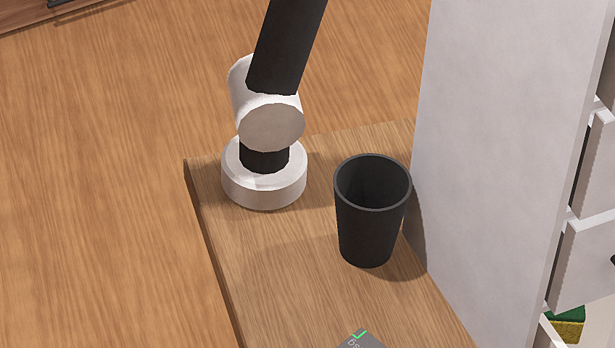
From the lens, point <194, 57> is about 2.7 meters away.
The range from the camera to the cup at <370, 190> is 1.3 meters.
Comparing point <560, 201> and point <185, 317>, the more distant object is point <185, 317>.
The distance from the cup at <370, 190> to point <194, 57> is 1.4 meters.
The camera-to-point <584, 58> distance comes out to 1.0 meters.
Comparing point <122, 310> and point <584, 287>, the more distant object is point <122, 310>.
